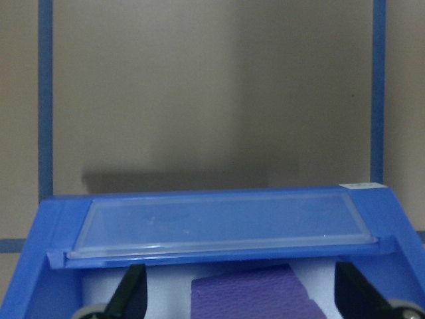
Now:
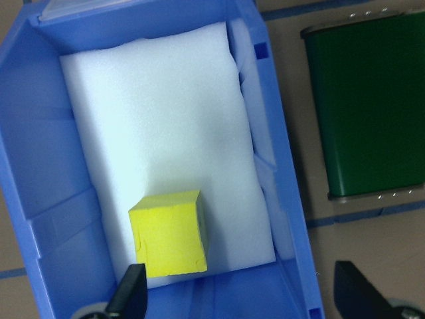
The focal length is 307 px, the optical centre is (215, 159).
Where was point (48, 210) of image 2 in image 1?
out of view
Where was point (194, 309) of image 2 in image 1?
out of view
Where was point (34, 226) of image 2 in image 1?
out of view
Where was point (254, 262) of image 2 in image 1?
out of view
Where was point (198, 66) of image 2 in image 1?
out of view
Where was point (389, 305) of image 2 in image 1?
on the gripper
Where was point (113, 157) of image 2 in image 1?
out of view
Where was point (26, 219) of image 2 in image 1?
out of view
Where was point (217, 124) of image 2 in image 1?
out of view
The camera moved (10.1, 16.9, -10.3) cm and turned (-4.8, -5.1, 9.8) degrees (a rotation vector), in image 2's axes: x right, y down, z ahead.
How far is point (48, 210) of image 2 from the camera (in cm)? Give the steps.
Same point in image 1: out of view, so can't triangulate
Depth by eye: about 24.1 cm
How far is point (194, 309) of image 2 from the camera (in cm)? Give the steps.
Same point in image 1: out of view, so can't triangulate
Depth by eye: about 28.5 cm
